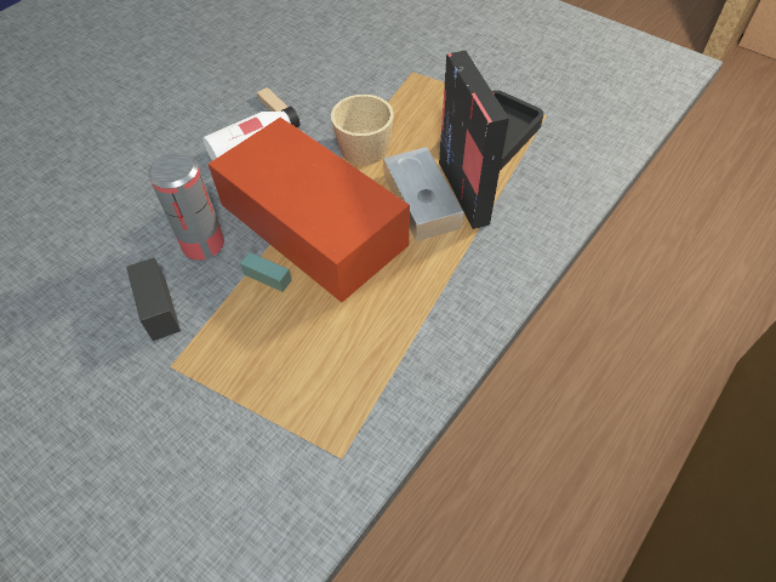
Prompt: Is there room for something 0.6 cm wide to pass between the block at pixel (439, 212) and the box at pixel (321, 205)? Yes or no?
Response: yes

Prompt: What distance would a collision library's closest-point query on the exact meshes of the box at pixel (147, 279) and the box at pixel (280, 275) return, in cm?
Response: 8.8 cm

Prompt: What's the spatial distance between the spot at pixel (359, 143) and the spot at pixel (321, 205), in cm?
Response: 14.3 cm

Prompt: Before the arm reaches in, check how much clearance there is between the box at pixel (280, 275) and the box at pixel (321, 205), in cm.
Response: 1.8 cm

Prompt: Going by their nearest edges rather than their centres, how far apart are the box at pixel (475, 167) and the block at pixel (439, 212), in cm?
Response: 1.2 cm

